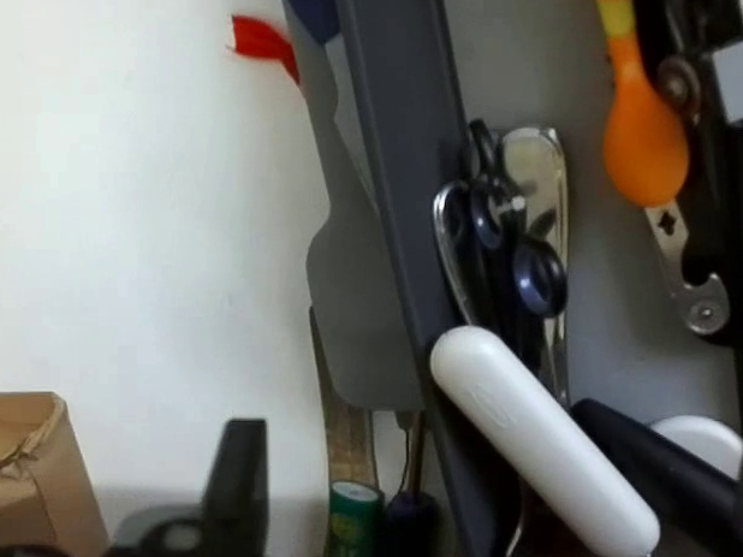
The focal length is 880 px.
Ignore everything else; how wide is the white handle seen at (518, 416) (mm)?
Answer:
It measures about 26 mm.
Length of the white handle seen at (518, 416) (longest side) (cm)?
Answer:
10.9 cm or so.
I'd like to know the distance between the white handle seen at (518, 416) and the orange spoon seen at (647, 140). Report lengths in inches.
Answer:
Estimated: 4.0 in.
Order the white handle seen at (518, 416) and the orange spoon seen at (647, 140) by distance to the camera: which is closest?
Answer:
The orange spoon, it seems.
